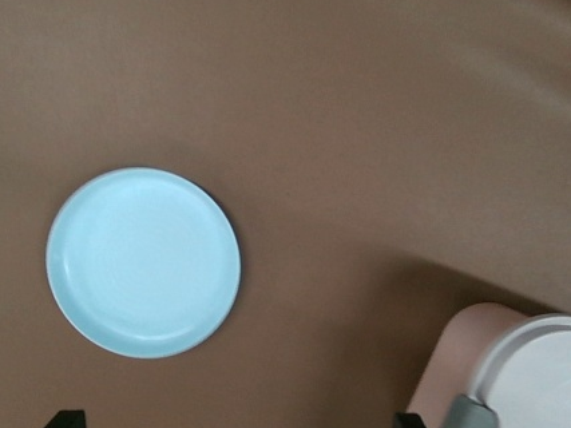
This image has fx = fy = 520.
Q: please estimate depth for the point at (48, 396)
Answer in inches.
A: 20.5 in
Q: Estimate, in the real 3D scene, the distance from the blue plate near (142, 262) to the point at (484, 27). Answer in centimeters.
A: 40.1 cm
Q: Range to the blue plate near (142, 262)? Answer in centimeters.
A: 50.7 cm
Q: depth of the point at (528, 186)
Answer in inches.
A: 20.7 in
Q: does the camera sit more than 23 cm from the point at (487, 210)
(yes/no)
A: yes
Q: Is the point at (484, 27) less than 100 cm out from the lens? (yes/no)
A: yes
